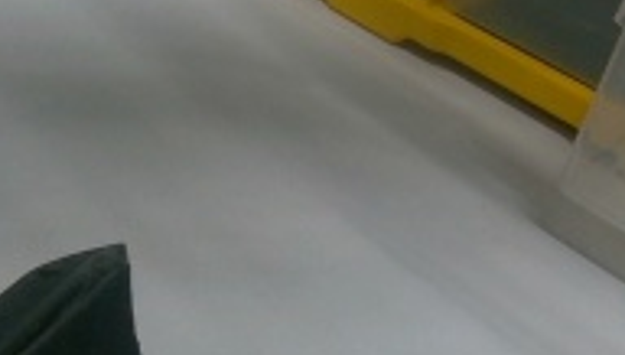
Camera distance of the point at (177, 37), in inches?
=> 13.8 inches
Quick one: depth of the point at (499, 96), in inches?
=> 13.9 inches
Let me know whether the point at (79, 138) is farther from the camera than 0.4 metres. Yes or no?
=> no
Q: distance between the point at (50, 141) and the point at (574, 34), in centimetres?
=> 22.6 centimetres
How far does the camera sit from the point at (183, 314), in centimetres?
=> 21.0 centimetres
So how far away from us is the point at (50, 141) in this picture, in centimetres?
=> 26.9 centimetres
